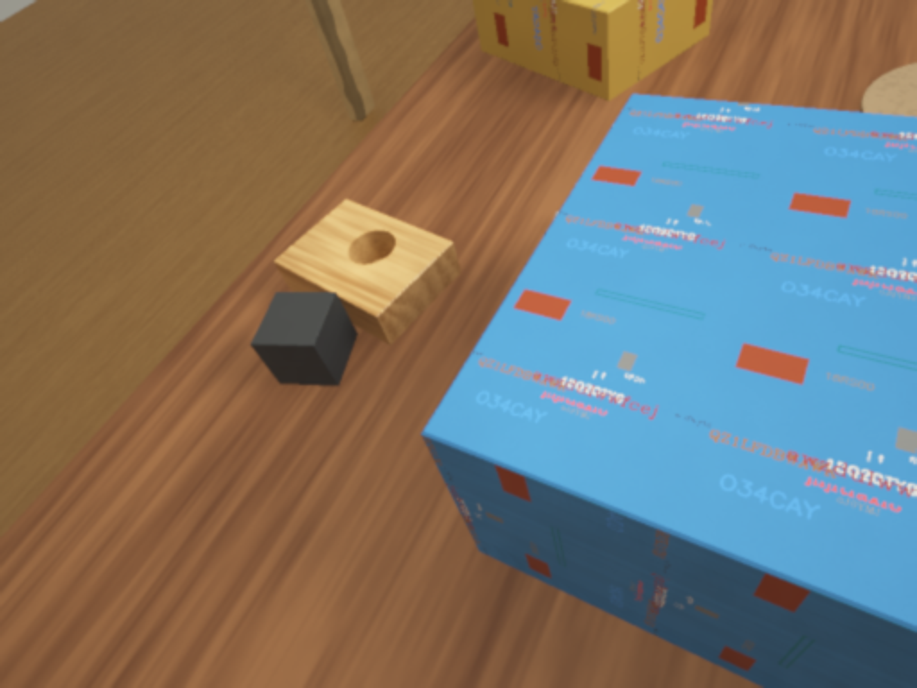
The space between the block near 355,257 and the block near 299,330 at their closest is 4 mm.
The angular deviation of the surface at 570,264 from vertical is 90 degrees.
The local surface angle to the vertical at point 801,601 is 0 degrees.
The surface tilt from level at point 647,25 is 90 degrees.
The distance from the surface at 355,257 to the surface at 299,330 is 70 mm.
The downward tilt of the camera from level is 49 degrees.
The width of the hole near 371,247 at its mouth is 27 mm.
